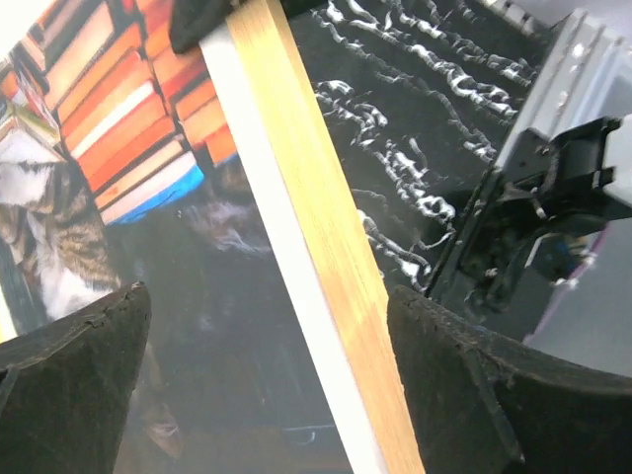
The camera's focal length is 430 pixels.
Estimate the camera's range to the spot at pixel (440, 165). Give it in cm. Reply in plain English.
I'd say 49.7 centimeters.
what depth is the spot at pixel (360, 157) at
Give it in cm. Reply in plain English.
Approximately 47.0 centimeters.
So how far away from us is the spot at pixel (295, 84) in this picture? Give it in cm. Reply in plain English.
That's 17.8 centimeters.
Say which is nearer to the lens: the spot at pixel (381, 268) or the spot at pixel (20, 123). Reply in plain English.
It's the spot at pixel (20, 123).
which is nearer, the spot at pixel (356, 417) or the spot at pixel (199, 401)
Reply in plain English.
The spot at pixel (356, 417), it seems.
Straight-line distance, the spot at pixel (199, 401) to the spot at pixel (295, 84)? Give it in cm. Reply in plain English.
Best guess: 16.6 centimeters.
Any idea how far the spot at pixel (440, 165) is from the spot at pixel (381, 268)? Give it in cm. Reply in plain English.
14.1 centimeters
What's the distance between the spot at pixel (20, 123) and the spot at pixel (356, 417)? Give it in cm. Reply in plain English.
approx 28.1 centimeters
